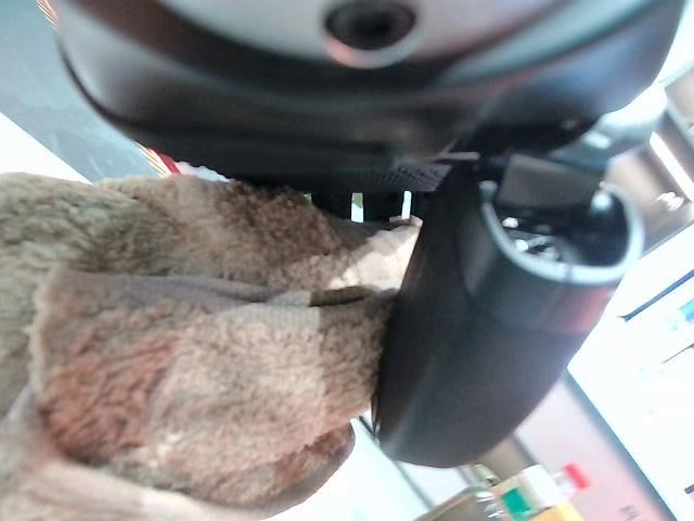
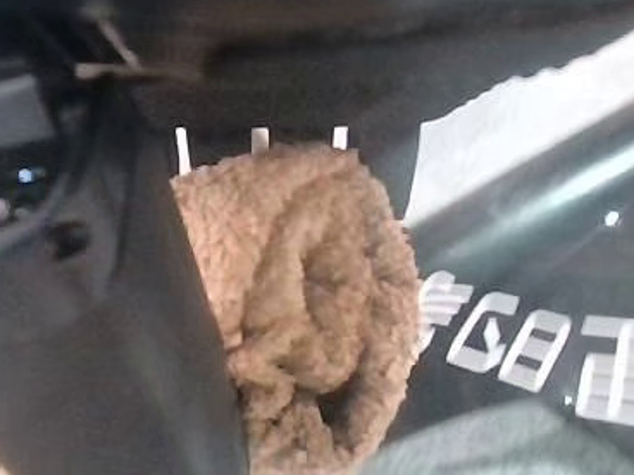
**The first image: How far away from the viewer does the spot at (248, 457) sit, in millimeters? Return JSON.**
{"value_mm": 75}

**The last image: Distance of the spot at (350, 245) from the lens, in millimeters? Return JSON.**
{"value_mm": 86}

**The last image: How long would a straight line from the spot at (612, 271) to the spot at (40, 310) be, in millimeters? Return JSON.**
{"value_mm": 133}

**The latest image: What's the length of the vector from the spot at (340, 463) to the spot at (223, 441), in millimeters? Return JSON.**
{"value_mm": 23}

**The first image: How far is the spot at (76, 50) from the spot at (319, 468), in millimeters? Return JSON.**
{"value_mm": 96}

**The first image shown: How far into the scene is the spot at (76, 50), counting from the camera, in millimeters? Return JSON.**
{"value_mm": 43}

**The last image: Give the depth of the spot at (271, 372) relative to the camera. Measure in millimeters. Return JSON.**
{"value_mm": 79}

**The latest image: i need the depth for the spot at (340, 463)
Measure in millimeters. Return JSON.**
{"value_mm": 86}

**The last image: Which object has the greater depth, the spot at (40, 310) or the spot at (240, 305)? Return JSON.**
{"value": "spot at (240, 305)"}

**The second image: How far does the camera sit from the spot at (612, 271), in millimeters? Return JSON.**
{"value_mm": 138}

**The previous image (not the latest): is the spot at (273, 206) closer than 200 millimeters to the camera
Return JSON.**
{"value": true}

